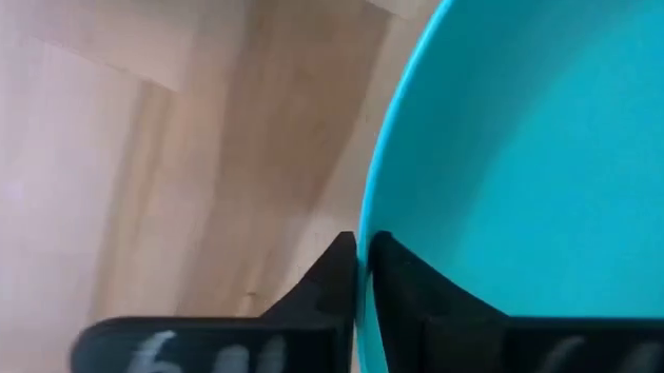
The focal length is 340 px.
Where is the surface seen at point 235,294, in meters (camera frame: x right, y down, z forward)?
(-0.040, 0.045, 0.140)

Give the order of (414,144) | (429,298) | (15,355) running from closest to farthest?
(429,298), (414,144), (15,355)

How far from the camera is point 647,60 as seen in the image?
0.368 feet

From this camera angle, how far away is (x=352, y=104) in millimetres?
119

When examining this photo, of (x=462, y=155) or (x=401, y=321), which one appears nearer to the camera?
(x=401, y=321)

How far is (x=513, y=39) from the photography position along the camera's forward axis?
103 millimetres

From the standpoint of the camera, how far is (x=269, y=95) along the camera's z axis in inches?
4.62

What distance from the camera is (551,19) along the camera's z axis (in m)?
0.104

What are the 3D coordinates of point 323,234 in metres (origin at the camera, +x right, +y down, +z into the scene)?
(-0.003, 0.019, 0.133)

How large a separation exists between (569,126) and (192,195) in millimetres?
139

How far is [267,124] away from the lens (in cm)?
12.0

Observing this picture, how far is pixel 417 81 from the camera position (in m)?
0.091

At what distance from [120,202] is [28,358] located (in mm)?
89

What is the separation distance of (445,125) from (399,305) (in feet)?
0.201

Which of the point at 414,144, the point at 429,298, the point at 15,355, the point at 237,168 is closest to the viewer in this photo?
the point at 429,298

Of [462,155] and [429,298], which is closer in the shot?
[429,298]

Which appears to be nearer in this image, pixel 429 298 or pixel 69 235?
pixel 429 298

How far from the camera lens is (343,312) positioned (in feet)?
0.196

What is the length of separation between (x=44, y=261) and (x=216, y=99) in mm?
97

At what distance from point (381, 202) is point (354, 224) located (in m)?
0.034

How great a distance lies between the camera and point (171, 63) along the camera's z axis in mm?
113

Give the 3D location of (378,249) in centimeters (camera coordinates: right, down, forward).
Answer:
(1.3, 1.7, 9.2)

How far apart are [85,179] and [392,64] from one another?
118 millimetres
